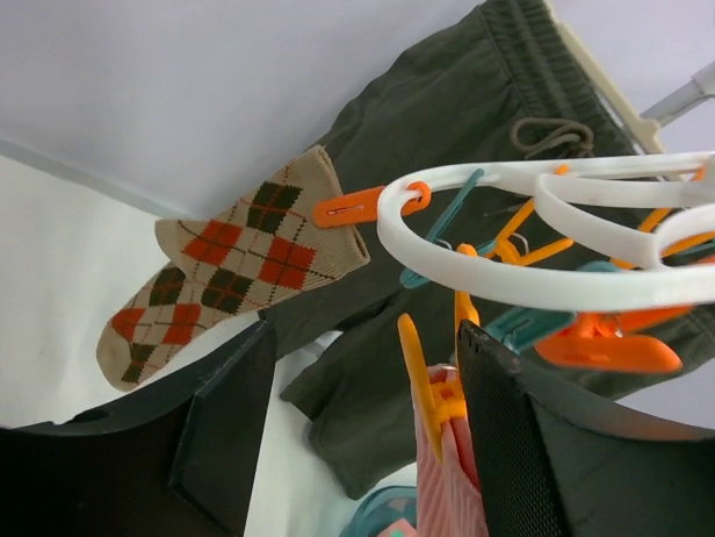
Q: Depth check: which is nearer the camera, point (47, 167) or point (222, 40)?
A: point (222, 40)
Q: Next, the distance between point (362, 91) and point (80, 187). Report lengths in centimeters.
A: 36.3
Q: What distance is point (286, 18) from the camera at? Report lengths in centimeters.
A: 44.9
